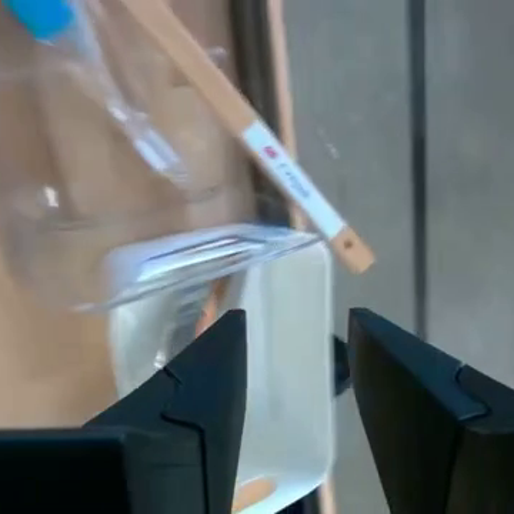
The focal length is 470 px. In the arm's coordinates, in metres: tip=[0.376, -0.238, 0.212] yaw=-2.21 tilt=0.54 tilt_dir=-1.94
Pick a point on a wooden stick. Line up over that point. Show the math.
Wooden stick: at (246, 133)
Where the gripper would land: (105, 215)
Error right in the image ≈ 0.056 m
Error up in the image ≈ 0.049 m
Image right, in the arm's axes = (cos(yaw), sin(yaw)) = (cos(-2.21), sin(-2.21)) = (-0.597, -0.803)
Image up, in the arm's axes = (-sin(yaw), cos(yaw)) = (0.803, -0.597)
Move = error right · image right + error up · image up = 0.056 · (-0.597, -0.803) + 0.049 · (0.803, -0.597) = (0.006, -0.074) m
Target = tip + move = (0.376, -0.238) + (0.006, -0.074) = (0.382, -0.312) m
Length of the move = √(0.006² + (-0.074)²) = 0.074 m
Lined up to begin with (within 0.02 m)? 0.074 ≥ 0.02, so no
